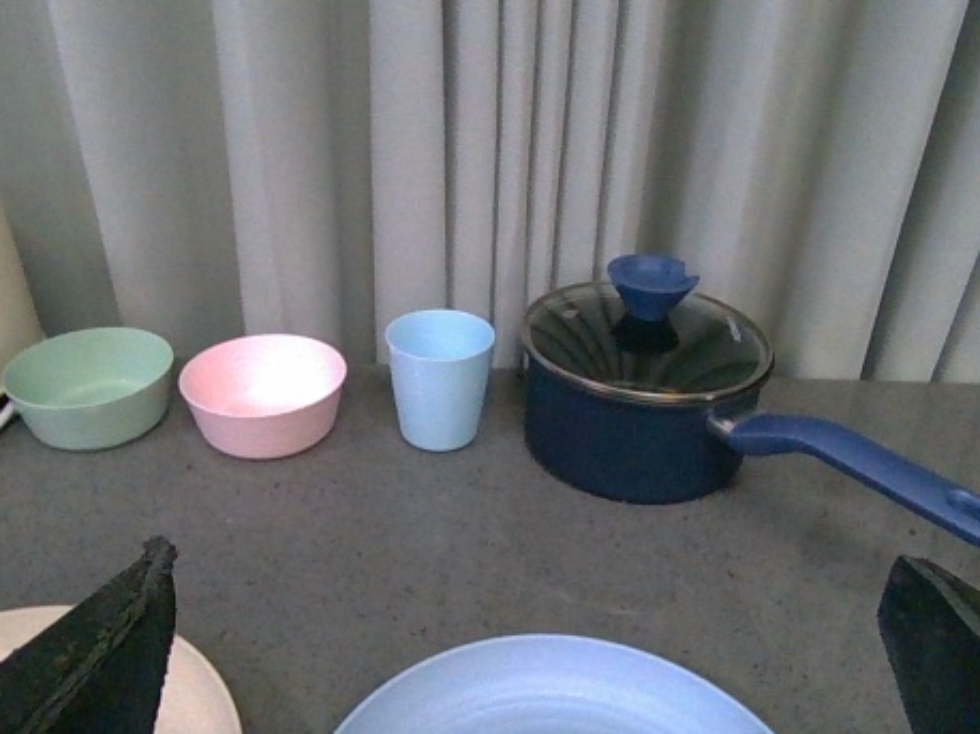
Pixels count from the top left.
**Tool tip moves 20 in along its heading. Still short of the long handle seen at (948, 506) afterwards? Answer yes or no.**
no

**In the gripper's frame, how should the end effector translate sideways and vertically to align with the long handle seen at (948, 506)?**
right 23.5 cm, down 18.8 cm

